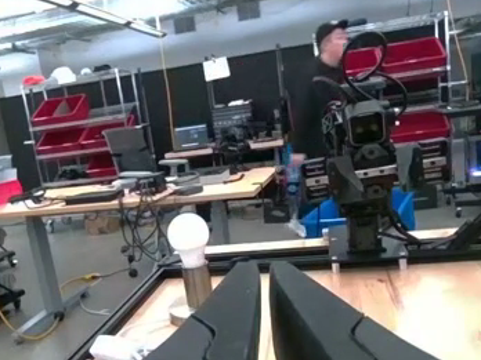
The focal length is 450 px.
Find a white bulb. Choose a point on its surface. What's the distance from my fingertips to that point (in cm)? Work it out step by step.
Where the fingertips would meet: pixel (266, 285), depth ≈ 11.0 cm
White bulb: pixel (188, 229), depth ≈ 62.4 cm
Ahead = object depth − fingertip depth = 62.4 − 11.0 = 51.4 cm
Right of the fingertips ≈ -6.0 cm
Down from the fingertips ≈ 1.3 cm
Total distance = √(ahead² + right² + down²) = √(51.4² + (-6.0)² + 1.3²) = 51.8 cm
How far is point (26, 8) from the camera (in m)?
4.637
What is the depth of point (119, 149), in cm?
352.3
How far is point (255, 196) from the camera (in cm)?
202.7
